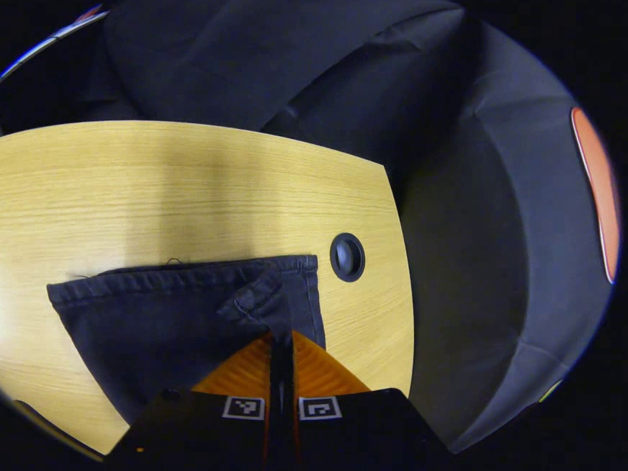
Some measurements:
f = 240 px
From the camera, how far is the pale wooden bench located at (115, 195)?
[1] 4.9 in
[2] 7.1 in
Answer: 1
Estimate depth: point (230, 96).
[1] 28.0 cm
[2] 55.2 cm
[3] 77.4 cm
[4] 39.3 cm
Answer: 4
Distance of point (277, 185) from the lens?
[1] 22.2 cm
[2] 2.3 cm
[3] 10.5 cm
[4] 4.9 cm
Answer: 1
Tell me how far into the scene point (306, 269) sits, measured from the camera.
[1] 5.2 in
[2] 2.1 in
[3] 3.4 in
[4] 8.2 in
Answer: 4
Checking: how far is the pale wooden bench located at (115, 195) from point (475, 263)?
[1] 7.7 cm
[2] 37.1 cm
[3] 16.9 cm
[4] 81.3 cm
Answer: 2
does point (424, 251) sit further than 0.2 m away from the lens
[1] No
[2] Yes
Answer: 2
